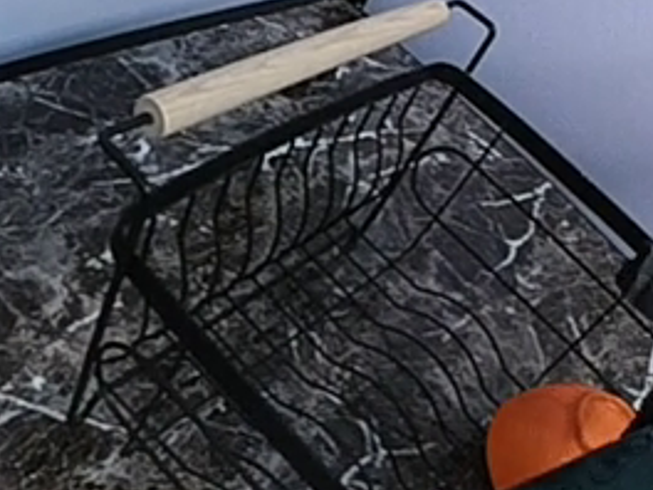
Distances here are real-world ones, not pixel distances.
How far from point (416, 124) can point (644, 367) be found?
0.981 ft

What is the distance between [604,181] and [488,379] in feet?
1.160

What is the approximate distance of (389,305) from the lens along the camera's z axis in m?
0.603

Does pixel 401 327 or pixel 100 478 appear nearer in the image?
pixel 100 478

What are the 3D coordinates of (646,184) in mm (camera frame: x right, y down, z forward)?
(330, -59, 832)

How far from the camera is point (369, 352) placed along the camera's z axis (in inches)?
22.32

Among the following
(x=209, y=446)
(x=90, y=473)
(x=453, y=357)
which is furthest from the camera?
(x=453, y=357)

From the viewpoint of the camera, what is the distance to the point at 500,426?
51.7cm

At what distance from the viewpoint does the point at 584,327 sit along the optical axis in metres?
0.690

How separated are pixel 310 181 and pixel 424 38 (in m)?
0.342

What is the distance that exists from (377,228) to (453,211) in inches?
3.63

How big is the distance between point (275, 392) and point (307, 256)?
122mm

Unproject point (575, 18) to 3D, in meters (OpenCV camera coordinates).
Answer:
(0.257, -0.224, 0.819)

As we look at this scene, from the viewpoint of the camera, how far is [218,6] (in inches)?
31.34

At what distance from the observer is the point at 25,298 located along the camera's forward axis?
474 mm

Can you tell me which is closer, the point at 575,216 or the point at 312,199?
the point at 312,199

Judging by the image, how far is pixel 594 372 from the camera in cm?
64.5

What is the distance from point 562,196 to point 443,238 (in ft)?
0.626

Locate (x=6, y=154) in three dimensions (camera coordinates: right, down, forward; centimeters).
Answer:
(-21.3, -6.1, 53.8)

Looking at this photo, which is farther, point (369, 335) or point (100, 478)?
point (369, 335)

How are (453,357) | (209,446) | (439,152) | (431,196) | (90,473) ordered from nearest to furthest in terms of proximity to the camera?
1. (90,473)
2. (209,446)
3. (453,357)
4. (431,196)
5. (439,152)

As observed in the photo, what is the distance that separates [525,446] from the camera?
1.630ft

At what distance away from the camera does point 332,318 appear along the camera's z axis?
1.877ft
